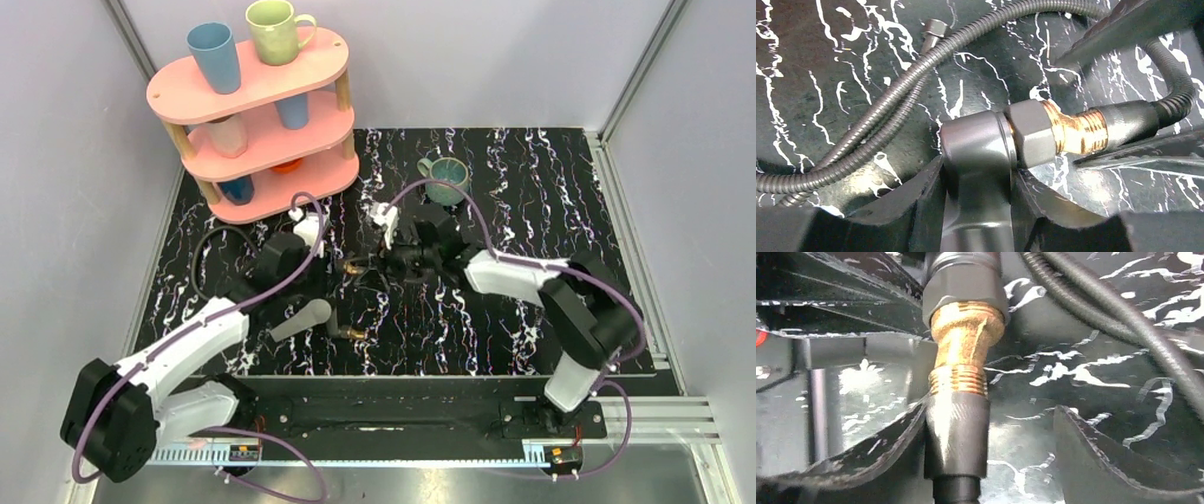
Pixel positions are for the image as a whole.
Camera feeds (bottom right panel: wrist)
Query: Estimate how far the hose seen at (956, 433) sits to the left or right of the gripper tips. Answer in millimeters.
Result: 13 millimeters to the left
